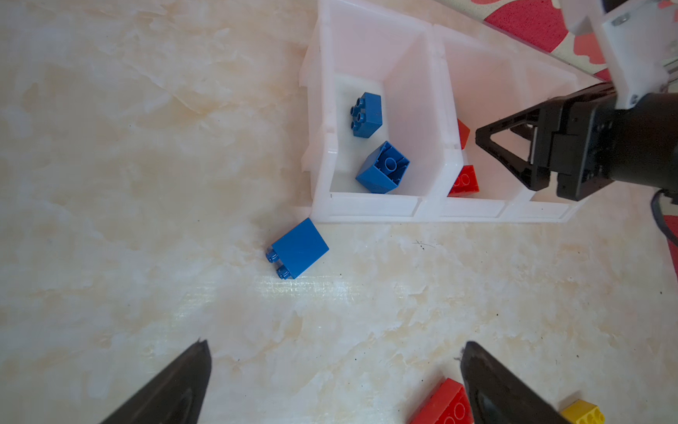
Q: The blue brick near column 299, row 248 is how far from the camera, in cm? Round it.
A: 21 centimetres.
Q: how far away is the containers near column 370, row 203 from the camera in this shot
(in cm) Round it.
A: 24 centimetres.
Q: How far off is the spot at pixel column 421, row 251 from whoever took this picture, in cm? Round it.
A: 30 centimetres.
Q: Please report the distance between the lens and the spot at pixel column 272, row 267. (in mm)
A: 233 millimetres.
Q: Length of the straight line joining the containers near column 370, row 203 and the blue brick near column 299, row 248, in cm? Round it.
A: 7 centimetres.
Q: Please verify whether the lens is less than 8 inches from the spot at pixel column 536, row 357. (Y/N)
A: N.
